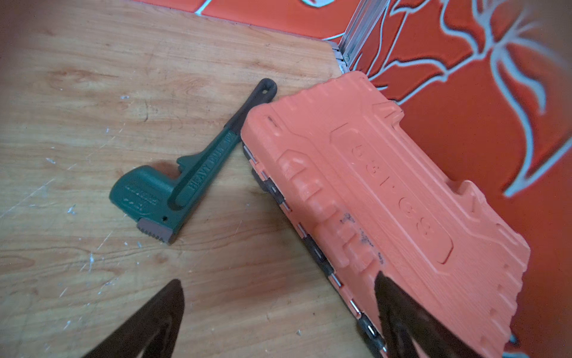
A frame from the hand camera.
Of the two, point (241,74) and point (259,145), which one is farther back? Use a full sentence. Ranking point (241,74) and point (259,145) by depth, the farther comes out as point (241,74).
Judging from the image, how far is point (73,284) from point (160,308)? Measure in m. Tell me briefly. Going straight from point (73,284) to point (160,308) covers 0.113 meters.
What depth would a depth sensor at the camera report for point (319,117)? Measure in m. Use a full sentence. The distance between the camera and point (319,117) comes out to 0.185 meters.
What's the camera-distance offset of point (256,93) beyond point (160,308)? Measure in m. Tell me briefly. Depth-wise, point (256,93) exceeds point (160,308) by 0.123 meters.
Estimate the camera's range to point (73,284). Measure in m. Tell me briefly. Point (73,284) sits 0.137 meters from the camera.
Find the distance between point (475,133) and the camera. Measure in m. Tell me briefly. From the lens, point (475,133) is about 0.173 meters away.
